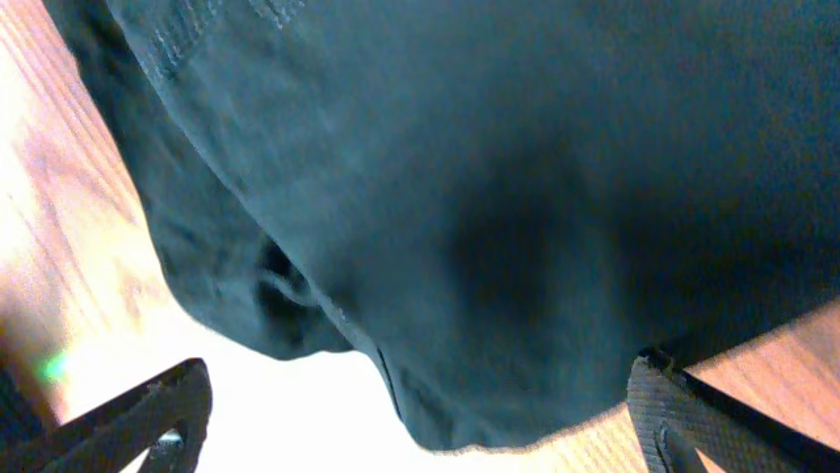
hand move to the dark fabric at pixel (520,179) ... right by 0.9 inches, up by 1.6 inches and forward by 0.9 inches
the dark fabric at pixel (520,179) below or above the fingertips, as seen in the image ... above
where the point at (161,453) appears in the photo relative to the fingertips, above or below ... below
